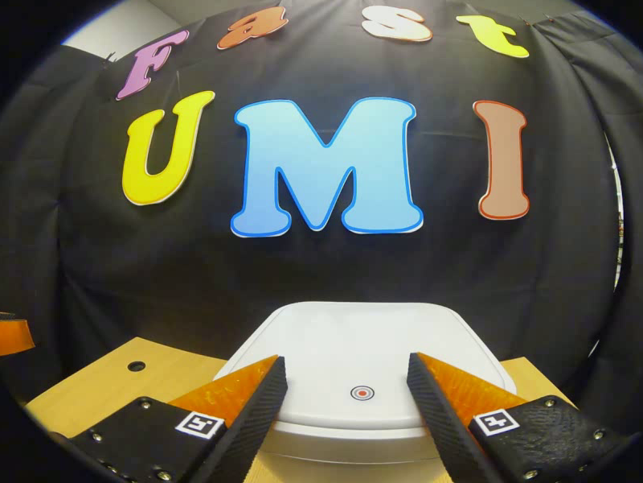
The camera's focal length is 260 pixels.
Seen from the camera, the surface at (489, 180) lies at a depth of 400 mm.
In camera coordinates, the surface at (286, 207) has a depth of 431 mm.
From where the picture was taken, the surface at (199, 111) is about 453 mm away.
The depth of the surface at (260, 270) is 468 mm.
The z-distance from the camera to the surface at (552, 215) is 389 mm.
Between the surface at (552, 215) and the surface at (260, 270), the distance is 636 mm.
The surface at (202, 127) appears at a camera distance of 452 mm.
